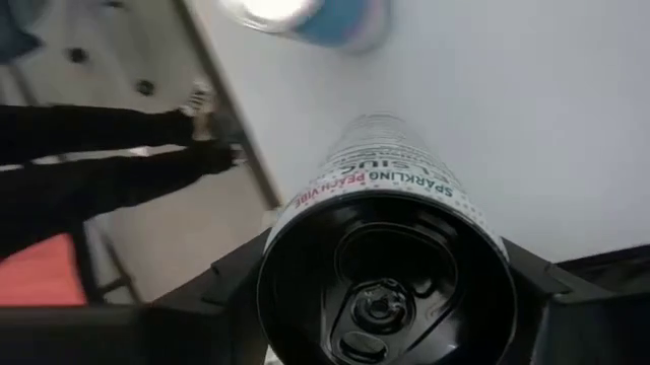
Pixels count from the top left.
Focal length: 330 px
- Tell me which of the point at (576, 134) and the point at (140, 244) sits nearer to the lens.
- the point at (576, 134)
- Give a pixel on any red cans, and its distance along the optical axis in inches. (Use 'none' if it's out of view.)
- none
- Of the point at (570, 161) and the point at (367, 187), which is a longer way from the camera?
- the point at (570, 161)
